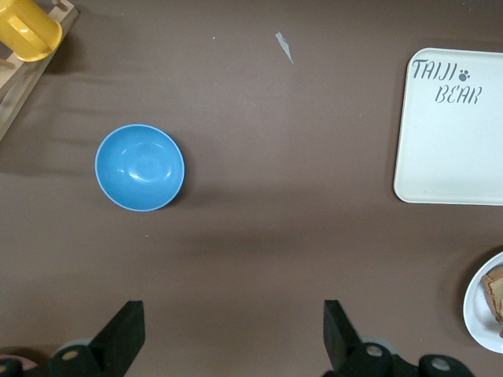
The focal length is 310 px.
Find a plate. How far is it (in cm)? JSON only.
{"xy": [449, 157], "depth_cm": 54.6}
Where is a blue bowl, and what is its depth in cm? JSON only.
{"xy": [138, 164], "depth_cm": 50.5}
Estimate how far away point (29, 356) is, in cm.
56.3
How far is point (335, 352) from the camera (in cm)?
12.7
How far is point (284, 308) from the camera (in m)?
0.58
